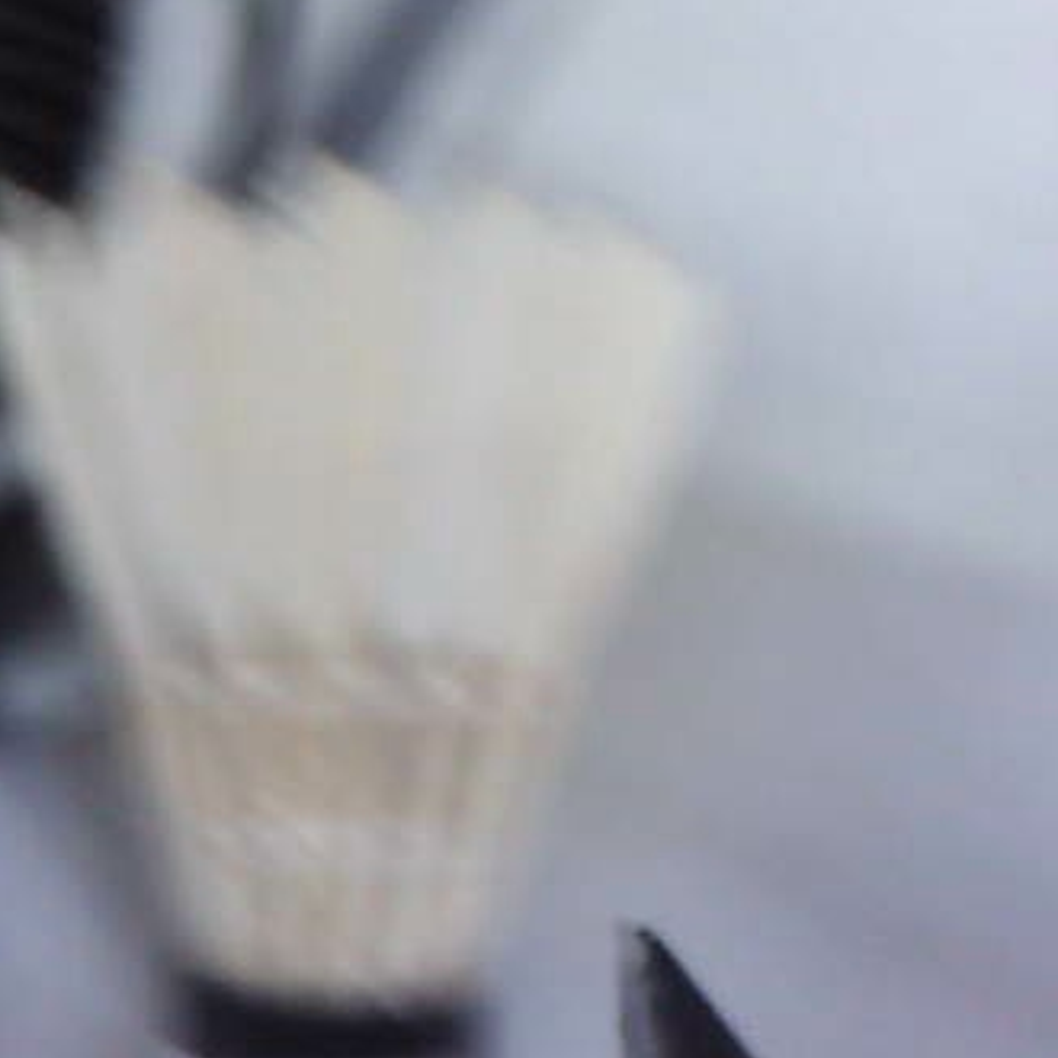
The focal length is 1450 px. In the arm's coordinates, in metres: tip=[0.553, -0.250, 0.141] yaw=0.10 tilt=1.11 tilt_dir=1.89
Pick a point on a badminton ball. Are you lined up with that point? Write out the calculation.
Badminton ball: at (347, 437)
Spot straight below the gripper: (435, 1045)
Error right in the picture ≈ 0.004 m
Error up in the picture ≈ 0.039 m
Picture right, in the arm's axes = (cos(yaw), sin(yaw)) = (cos(0.10), sin(0.10)) = (0.995, 0.100)
Picture up, in the arm's axes = (-sin(yaw), cos(yaw)) = (-0.100, 0.995)
Move = error right * picture right + error up * picture up = 0.004 * (0.995, 0.100) + 0.039 * (-0.100, 0.995) = (0.000, 0.039) m
New position = tip + move = (0.553, -0.250) + (0.000, 0.039) = (0.553, -0.211) m
Distance to move = sqrt(0.000^2 + 0.039^2) = 0.039 m
Lined up (within 0.02 m)? 0.039 >= 0.02, so no
